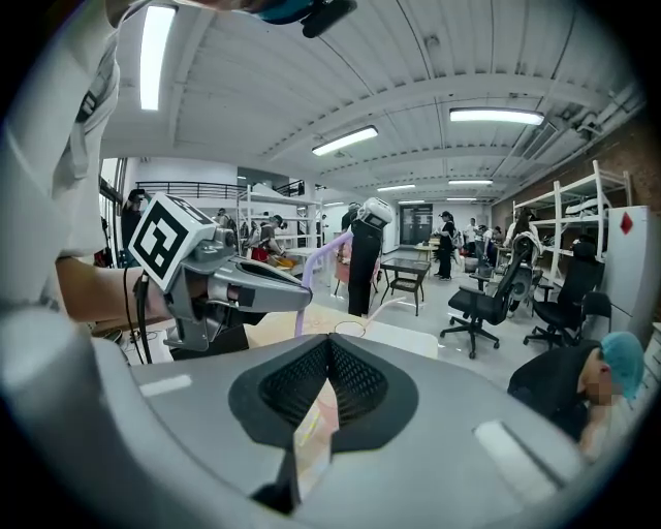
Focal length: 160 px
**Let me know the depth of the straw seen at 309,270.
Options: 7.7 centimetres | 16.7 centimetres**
16.7 centimetres

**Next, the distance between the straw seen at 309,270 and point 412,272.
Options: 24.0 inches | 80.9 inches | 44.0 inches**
80.9 inches

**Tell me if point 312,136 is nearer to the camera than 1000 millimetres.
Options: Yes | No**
No

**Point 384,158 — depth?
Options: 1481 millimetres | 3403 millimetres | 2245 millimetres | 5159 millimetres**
3403 millimetres

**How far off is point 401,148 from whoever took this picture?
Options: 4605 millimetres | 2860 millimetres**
2860 millimetres

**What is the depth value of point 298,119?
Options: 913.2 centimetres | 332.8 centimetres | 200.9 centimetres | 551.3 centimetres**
200.9 centimetres

